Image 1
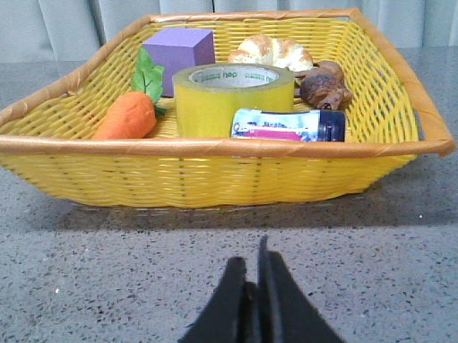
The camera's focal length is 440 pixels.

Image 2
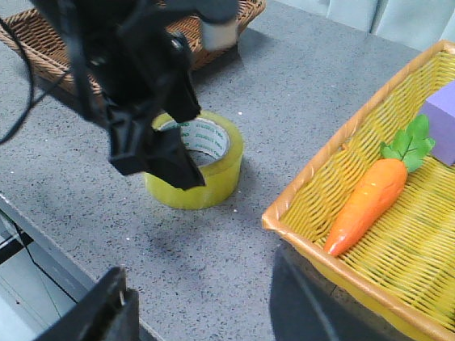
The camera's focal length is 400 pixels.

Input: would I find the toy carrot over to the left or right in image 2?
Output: right
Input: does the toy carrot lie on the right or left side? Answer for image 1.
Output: left
